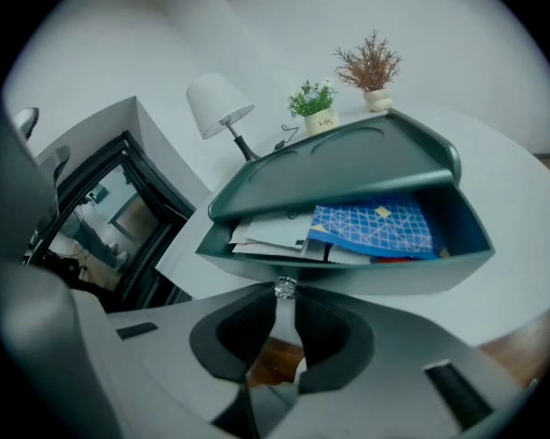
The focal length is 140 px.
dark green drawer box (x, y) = x=354, y=159
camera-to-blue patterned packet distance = 76 mm
